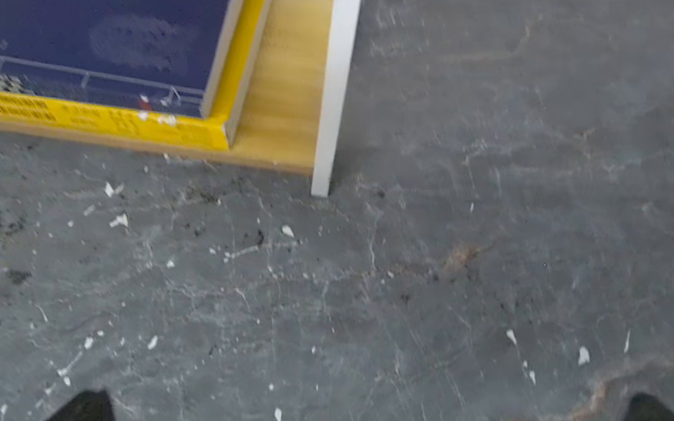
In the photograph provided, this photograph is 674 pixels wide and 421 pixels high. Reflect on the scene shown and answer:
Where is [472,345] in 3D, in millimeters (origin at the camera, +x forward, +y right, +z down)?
(344, 87, 78)

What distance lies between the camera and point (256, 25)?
35.1 cm

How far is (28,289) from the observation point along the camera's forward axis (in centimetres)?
34.0

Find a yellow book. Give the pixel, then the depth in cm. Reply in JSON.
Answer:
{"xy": [62, 120], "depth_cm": 33.4}

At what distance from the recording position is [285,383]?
32.8 cm

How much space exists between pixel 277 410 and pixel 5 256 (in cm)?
19.3

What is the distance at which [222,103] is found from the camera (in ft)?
1.066

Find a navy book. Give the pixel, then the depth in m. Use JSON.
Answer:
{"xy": [62, 18], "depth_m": 0.309}

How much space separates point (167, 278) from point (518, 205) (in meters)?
0.248

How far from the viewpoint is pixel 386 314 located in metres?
0.347

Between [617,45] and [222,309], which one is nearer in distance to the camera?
[222,309]

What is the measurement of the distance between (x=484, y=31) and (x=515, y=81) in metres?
0.057

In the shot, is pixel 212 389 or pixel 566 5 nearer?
pixel 212 389

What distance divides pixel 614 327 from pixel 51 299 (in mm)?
359

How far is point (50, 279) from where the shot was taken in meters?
0.343

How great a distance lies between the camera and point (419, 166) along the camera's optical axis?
391 millimetres

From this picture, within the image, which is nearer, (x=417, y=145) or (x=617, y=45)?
(x=417, y=145)

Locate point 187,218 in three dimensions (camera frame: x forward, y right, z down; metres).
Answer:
(0.364, -0.100, 0.002)

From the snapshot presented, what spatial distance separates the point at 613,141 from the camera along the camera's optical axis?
41.3cm
